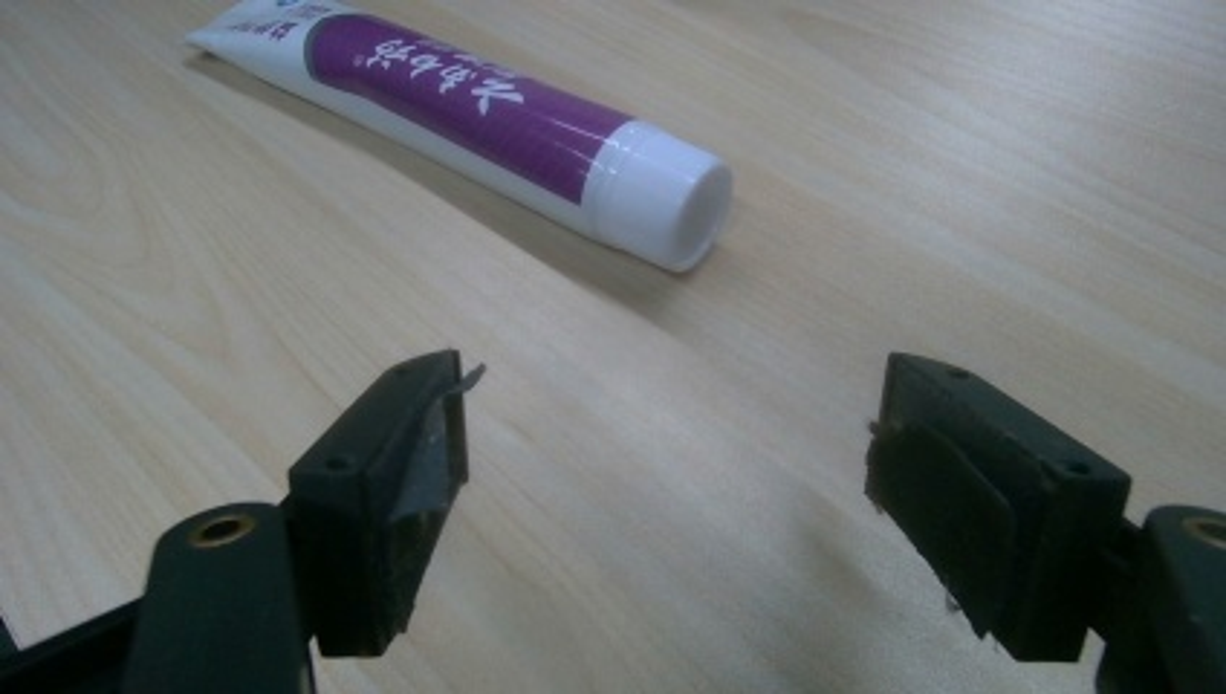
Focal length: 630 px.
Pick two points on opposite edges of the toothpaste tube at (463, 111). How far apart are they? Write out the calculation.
Actual span ~ 2.7 cm
Opposite edges: (442, 160), (486, 62)
Apparent span = sqrt((486 - 442)**2 + (160 - 62)**2) = 107 px
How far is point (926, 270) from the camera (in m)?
0.151
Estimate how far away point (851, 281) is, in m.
0.151
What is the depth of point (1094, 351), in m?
0.137
